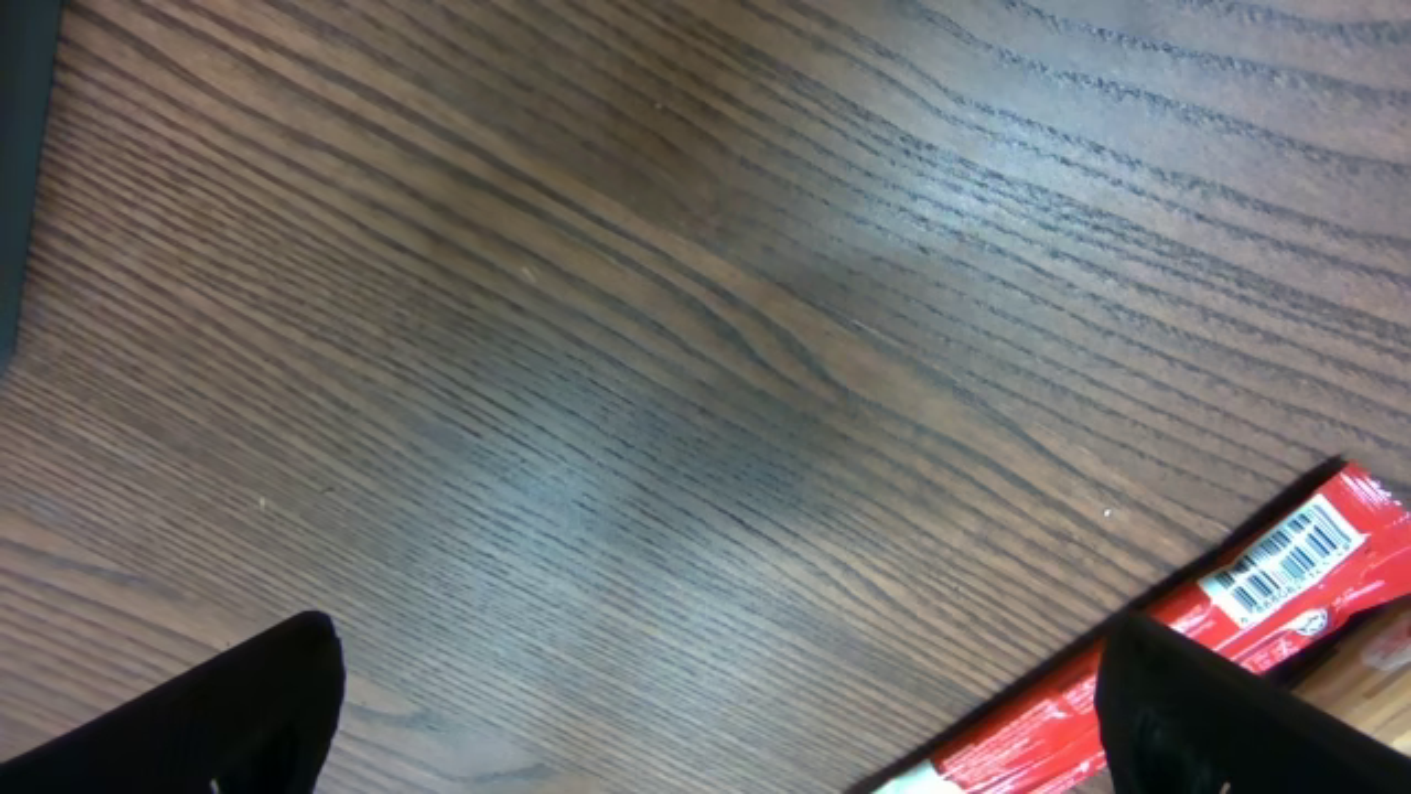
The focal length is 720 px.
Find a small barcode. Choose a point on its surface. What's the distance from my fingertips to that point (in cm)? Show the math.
Where the fingertips would meet: pixel (700, 652), depth ≈ 9.5 cm
Small barcode: pixel (1301, 550), depth ≈ 16.4 cm
Forward = object depth − fingertip depth = 16.4 − 9.5 = 6.9 cm
Right of the fingertips ≈ 13.8 cm
Down from the fingertips ≈ 0.1 cm
Distance = √(forward² + right² + down²) = √(6.9² + 13.8² + 0.1²) = 15.4 cm
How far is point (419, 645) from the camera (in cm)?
20.5
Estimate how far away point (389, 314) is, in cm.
17.0
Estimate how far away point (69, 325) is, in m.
0.177
